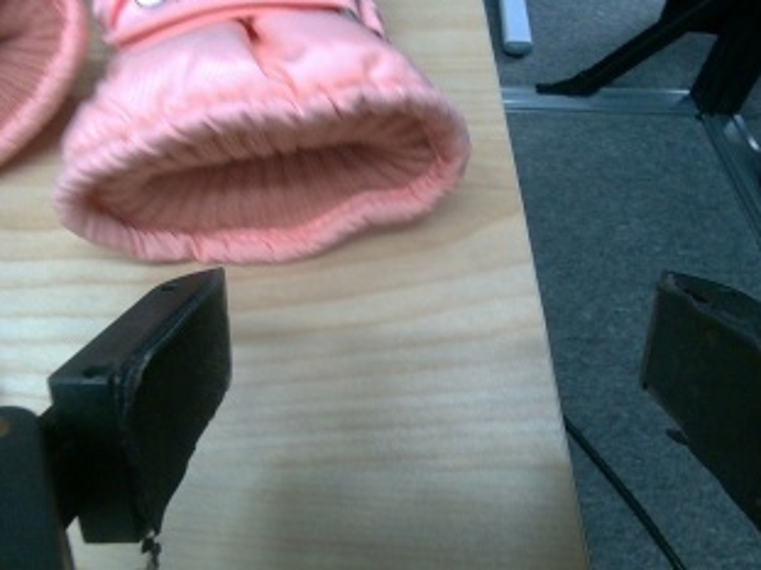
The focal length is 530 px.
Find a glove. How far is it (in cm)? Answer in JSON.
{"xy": [267, 135], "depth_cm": 11.5}
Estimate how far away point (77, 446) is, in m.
0.06
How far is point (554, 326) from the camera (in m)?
0.83
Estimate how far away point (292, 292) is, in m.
0.14
